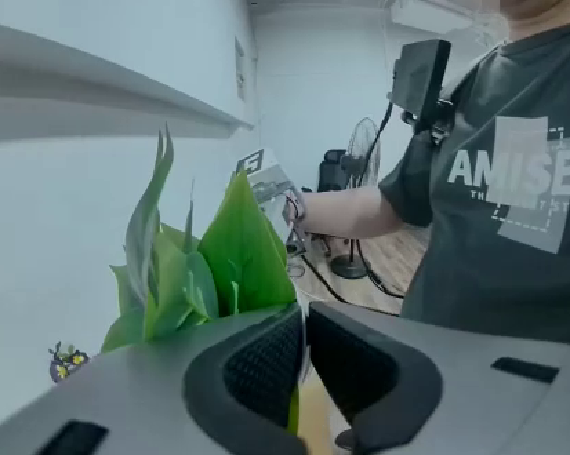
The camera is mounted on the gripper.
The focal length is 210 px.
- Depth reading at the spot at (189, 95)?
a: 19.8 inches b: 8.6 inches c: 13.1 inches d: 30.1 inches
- d: 30.1 inches
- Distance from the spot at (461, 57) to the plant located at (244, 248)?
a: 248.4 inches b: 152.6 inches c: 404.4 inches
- b: 152.6 inches
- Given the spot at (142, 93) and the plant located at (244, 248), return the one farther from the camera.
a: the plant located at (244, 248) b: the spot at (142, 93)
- b: the spot at (142, 93)
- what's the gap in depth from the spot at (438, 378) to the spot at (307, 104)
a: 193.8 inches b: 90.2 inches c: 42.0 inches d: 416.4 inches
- b: 90.2 inches
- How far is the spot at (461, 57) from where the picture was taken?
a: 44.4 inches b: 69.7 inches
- b: 69.7 inches
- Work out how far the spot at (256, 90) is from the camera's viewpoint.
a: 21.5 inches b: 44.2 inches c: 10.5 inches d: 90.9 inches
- d: 90.9 inches
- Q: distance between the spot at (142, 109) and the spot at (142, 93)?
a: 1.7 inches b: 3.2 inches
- b: 3.2 inches
